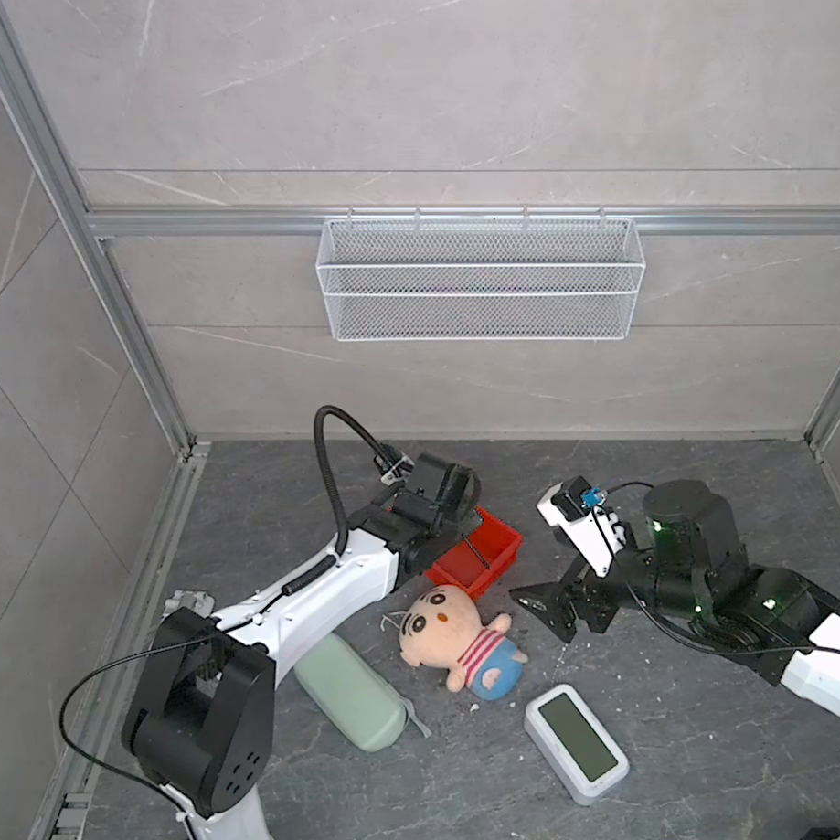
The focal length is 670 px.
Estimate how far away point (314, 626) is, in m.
0.550
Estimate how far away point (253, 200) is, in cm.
92.9
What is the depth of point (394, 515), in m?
0.671
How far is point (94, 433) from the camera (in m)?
1.002
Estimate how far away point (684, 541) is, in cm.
55.0
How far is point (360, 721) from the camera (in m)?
0.877
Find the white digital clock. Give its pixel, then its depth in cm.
(590, 762), 81.7 cm
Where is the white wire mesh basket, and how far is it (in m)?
(559, 286), 0.904 m
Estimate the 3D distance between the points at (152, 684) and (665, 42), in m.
0.864
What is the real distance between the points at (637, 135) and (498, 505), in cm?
57.8
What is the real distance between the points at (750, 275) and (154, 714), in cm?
98.9
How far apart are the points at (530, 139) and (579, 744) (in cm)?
77.7
